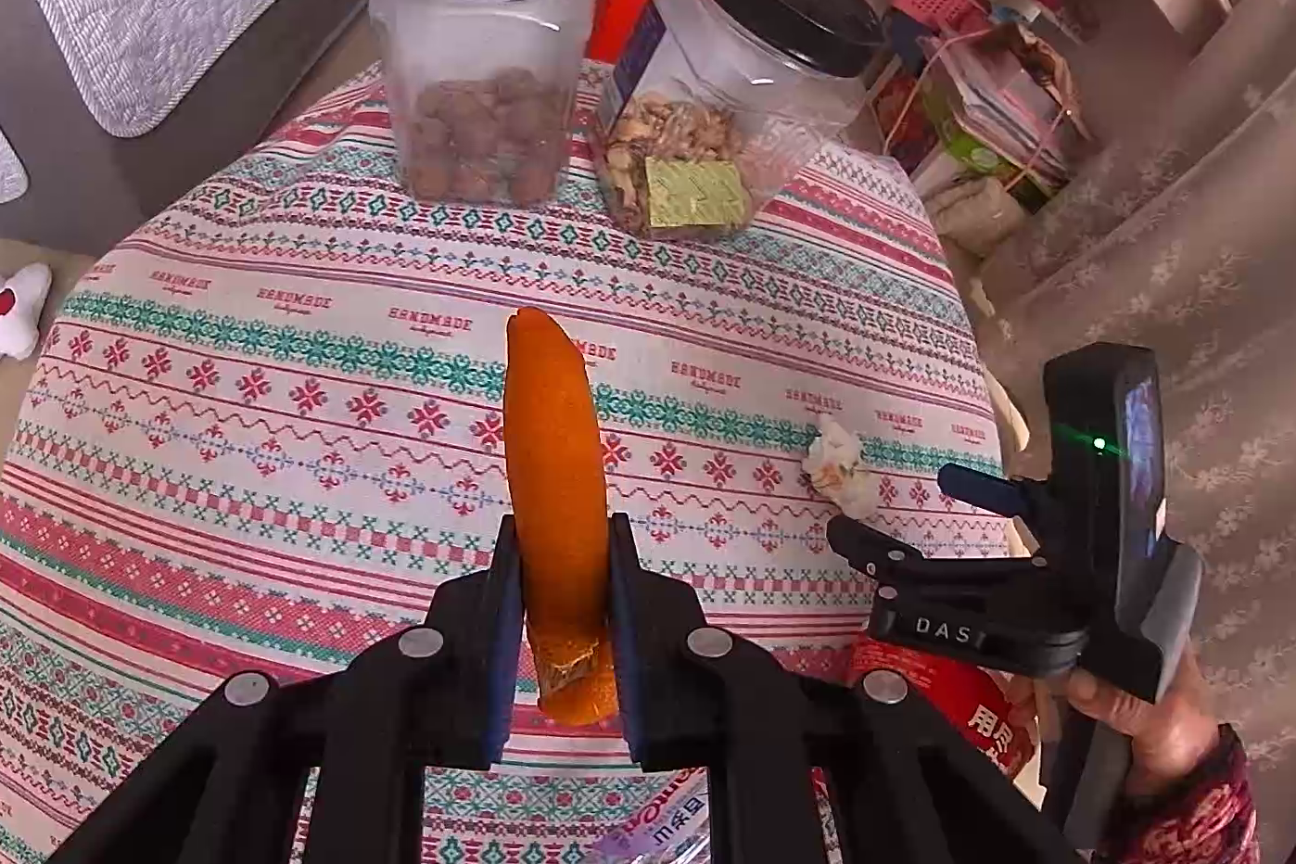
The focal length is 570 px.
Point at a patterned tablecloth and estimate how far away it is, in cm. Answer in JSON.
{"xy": [300, 432], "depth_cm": 23.4}
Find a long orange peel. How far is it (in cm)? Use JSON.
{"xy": [553, 448], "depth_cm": 10.7}
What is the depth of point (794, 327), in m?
0.31
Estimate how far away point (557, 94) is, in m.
0.23
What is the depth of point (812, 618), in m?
0.26
